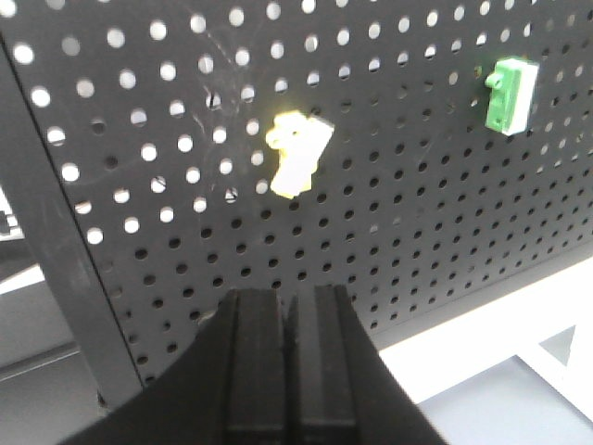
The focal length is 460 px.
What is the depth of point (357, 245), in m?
0.27
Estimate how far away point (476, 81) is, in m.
0.24
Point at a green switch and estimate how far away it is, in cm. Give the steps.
Position in the image: (511, 81)
Edge pixels: (500, 132), (515, 57)
Size in the image = sqrt((515 - 500)**2 + (132 - 57)**2) = 76 px
True size ~ 3.8 cm
Depth = focal length * true size / size in the image = 460 * 3.8 / 76 = 23.0 cm
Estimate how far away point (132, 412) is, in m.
0.07
